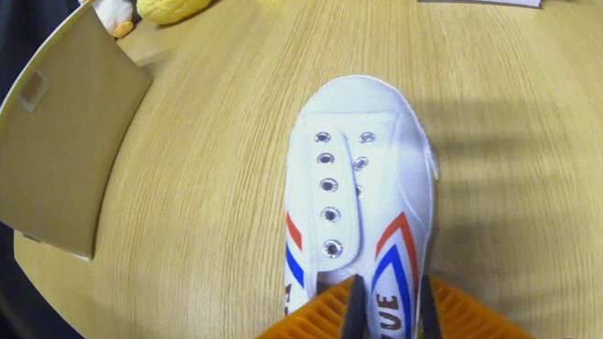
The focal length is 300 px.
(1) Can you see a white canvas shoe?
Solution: Yes.
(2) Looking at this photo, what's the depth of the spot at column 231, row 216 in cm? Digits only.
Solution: 21.3
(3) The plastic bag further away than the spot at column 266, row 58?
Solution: No plastic bag in this image.
